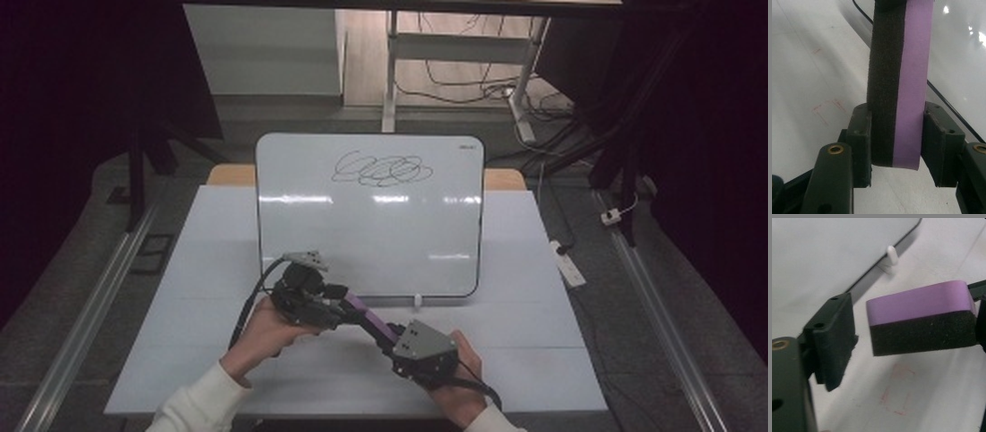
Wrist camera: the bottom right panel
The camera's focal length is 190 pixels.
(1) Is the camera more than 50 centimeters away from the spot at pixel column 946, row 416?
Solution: no
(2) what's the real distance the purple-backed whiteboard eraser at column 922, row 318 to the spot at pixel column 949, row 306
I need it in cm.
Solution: 1.5 centimeters
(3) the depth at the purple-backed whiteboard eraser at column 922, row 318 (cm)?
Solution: 9.8 centimeters
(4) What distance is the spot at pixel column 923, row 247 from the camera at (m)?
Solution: 0.294 meters
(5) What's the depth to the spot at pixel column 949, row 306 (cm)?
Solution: 9.4 centimeters
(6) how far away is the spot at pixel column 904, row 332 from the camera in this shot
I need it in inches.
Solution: 4.1 inches
